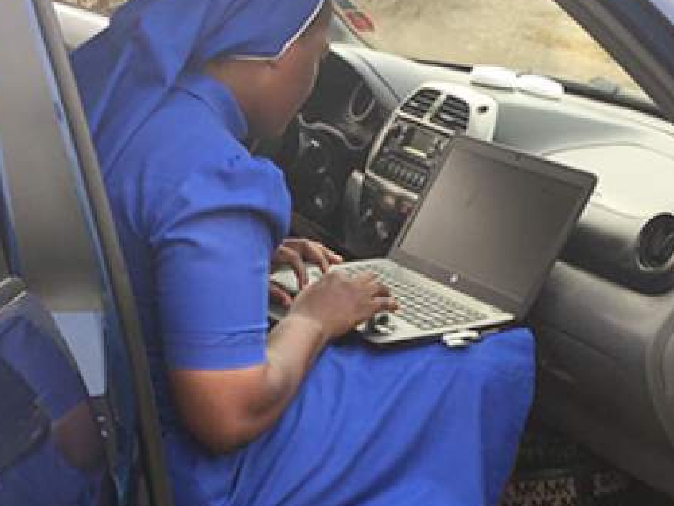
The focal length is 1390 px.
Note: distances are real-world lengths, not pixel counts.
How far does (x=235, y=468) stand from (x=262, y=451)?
50 mm

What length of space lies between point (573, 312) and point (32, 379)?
1.42 metres

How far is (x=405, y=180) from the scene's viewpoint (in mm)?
3119

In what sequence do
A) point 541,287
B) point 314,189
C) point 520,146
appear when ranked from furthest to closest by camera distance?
point 314,189 > point 520,146 > point 541,287

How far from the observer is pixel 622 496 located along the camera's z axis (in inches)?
110

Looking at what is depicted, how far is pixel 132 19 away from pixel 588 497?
4.46 ft

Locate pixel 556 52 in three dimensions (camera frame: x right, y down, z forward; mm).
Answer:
(1174, -1068, 7377)

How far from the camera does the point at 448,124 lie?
3.05m

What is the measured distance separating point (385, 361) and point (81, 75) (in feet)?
2.09

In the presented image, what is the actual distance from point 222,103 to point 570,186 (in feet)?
2.43

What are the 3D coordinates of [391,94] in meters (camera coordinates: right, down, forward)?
(0.13, -0.39, 3.38)

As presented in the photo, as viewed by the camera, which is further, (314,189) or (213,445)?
(314,189)

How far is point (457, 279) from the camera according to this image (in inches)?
102

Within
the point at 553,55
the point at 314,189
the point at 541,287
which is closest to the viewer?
the point at 541,287

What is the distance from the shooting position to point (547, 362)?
2.73 meters

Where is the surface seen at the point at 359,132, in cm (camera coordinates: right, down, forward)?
(5, -30, 341)

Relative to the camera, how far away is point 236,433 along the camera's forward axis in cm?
194

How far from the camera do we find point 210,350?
6.07 ft

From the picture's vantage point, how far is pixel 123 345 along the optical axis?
1597 millimetres

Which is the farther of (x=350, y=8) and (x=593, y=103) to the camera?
(x=350, y=8)

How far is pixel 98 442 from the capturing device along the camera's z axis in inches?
59.0

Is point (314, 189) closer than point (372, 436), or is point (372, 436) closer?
point (372, 436)

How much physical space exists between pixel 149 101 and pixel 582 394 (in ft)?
3.68
